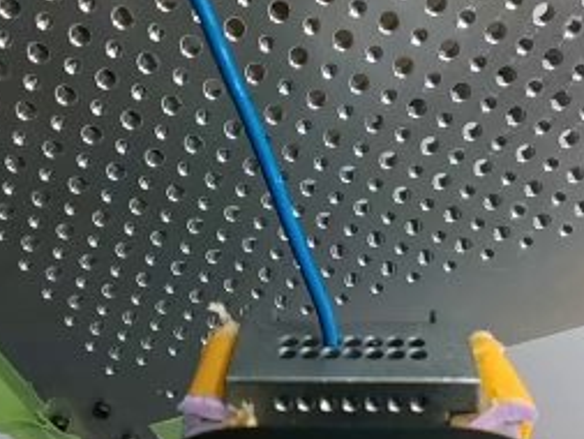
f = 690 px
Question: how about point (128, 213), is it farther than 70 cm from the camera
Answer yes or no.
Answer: No.

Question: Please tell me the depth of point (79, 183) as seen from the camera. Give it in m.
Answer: 0.339 m.

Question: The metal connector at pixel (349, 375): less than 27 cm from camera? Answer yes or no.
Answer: Yes.

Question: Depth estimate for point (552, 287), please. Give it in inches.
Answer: 14.2 in.

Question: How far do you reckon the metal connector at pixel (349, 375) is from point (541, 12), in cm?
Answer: 22.8 cm.

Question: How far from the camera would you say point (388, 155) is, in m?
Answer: 0.327 m.

